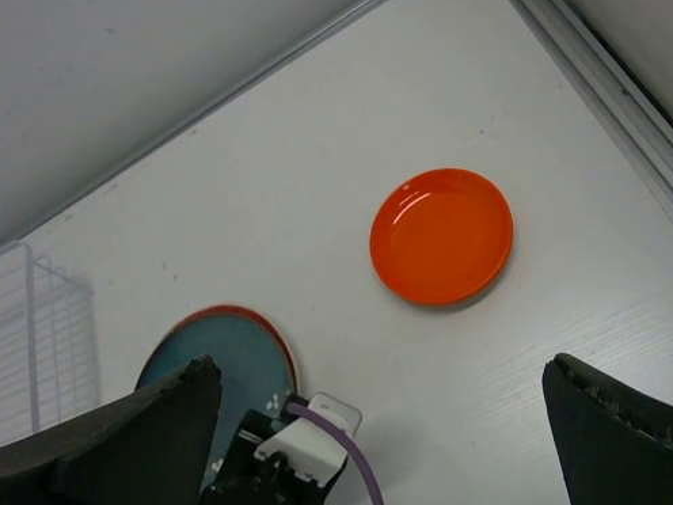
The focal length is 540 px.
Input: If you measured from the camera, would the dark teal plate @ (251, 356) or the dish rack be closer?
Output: dark teal plate
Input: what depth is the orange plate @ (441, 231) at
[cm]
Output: 56.4
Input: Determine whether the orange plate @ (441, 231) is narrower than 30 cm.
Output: yes
